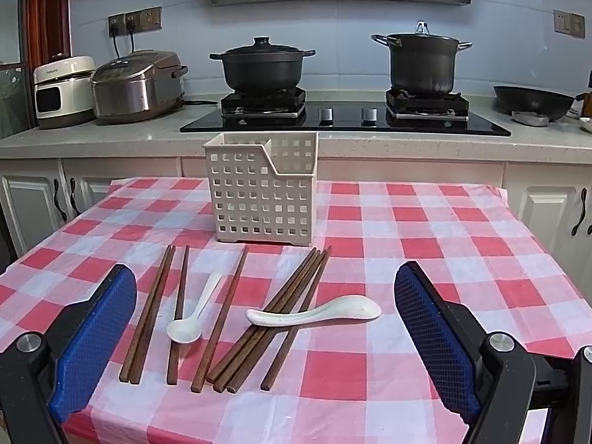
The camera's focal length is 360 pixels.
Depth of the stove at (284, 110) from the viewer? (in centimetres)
95.2 centimetres
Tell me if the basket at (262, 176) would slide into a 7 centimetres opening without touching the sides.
No
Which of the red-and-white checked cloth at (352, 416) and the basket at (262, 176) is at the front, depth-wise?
The red-and-white checked cloth
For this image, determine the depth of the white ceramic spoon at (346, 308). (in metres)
0.346 metres
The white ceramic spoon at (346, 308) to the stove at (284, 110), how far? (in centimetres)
68.1 centimetres
